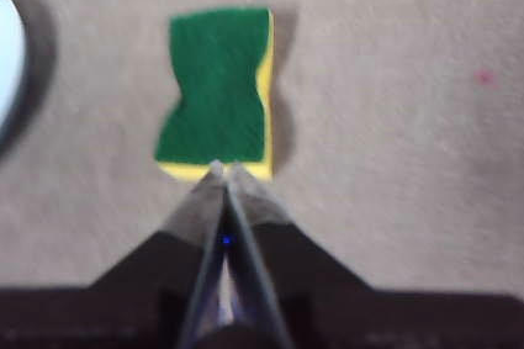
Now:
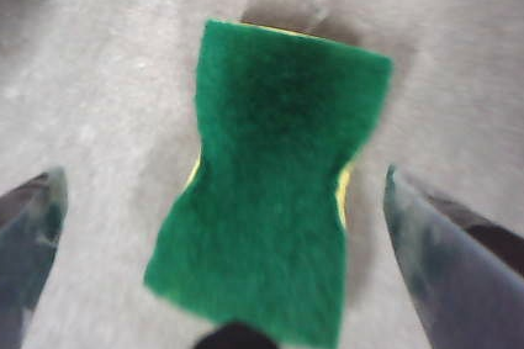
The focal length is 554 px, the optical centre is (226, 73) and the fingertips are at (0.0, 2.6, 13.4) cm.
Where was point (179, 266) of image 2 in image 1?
[172, 142]
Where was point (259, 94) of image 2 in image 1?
[201, 44]
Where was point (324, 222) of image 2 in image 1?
[247, 96]
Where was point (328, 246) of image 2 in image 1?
[251, 107]
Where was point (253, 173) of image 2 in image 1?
[205, 85]
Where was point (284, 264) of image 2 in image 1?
[228, 123]
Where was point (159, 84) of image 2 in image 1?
[157, 78]
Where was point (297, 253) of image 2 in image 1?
[234, 115]
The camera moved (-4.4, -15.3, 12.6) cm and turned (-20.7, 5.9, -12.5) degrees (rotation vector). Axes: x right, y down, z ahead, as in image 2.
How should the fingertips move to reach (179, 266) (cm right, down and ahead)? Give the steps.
In image 1: (172, 142)
Lens distortion: small
Without the rotation = (172, 142) rotated by (20.7, -5.9, 12.5) degrees = (120, -81)
Shift in y = -81 - 266 = -347 px
Pixels from centre = -81 - 73 = -154 px
Depth = (focal length × move down - pixels from centre × move ahead) / shift = (554 × (-15.3) - (-154) × 12.6) / (-347) = (-8476.2 - (-1940.4)) / (-347) = -6535.8 / (-347) = 18.8 cm
Right of the camera = (x - centre x) × depth / focal length = (179 - 226) × 18.8 / 554 = -1.6 cm
Down from the camera = (y - centre y) × depth / focal length = (266 - 73) × 18.8 / 554 = 6.5 cm
Offset = (right, down, depth) - fingertips = (-1.6, 6.5, 18.8) - (0.0, 2.6, 13.4) = (-1.6, 3.9, 5.4) cm
Between the fingers? no
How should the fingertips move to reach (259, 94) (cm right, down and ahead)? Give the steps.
In image 1: (201, 44)
Lens distortion: small
Without the rotation = (201, 44) rotated by (20.7, -5.9, 12.5) degrees = (169, -182)
Shift in y = -182 - 94 = -276 px
Pixels from centre = -182 - 73 = -255 px
Depth = (focal length × move down - pixels from centre × move ahead) / shift = (554 × (-15.3) - (-255) × 12.6) / (-276) = (-8476.2 - (-3213)) / (-276) = -5263.2 / (-276) = 19.1 cm
Right of the camera = (x - centre x) × depth / focal length = (259 - 226) × 19.1 / 554 = 1.1 cm
Down from the camera = (y - centre y) × depth / focal length = (94 - 73) × 19.1 / 554 = 0.7 cm
Offset = (right, down, depth) - fingertips = (1.1, 0.7, 19.1) - (0.0, 2.6, 13.4) = (1.1, -1.9, 5.7) cm
Between the fingers? no
